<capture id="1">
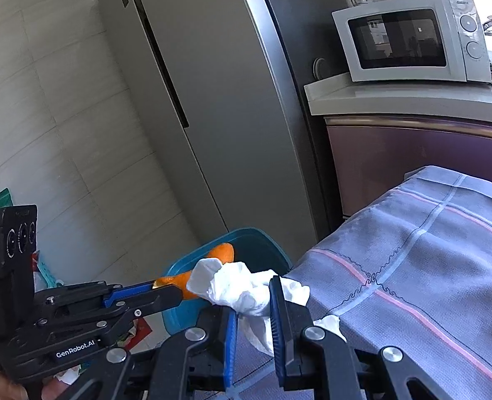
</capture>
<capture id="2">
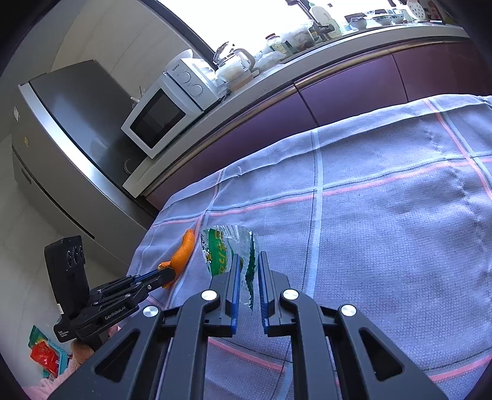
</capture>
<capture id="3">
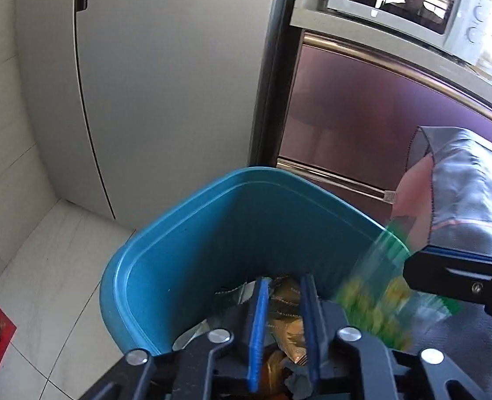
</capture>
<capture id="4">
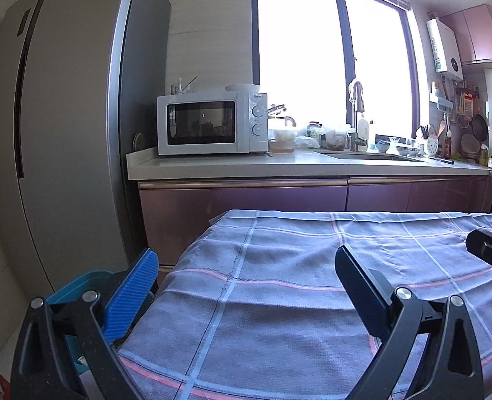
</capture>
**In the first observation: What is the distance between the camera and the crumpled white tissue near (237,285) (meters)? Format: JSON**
{"answer_m": 0.117}

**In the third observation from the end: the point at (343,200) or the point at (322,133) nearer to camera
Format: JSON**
{"answer": "point at (343,200)"}

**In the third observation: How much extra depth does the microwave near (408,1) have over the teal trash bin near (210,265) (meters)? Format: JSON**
{"answer_m": 0.191}

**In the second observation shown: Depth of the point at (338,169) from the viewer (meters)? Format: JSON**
{"answer_m": 0.171}

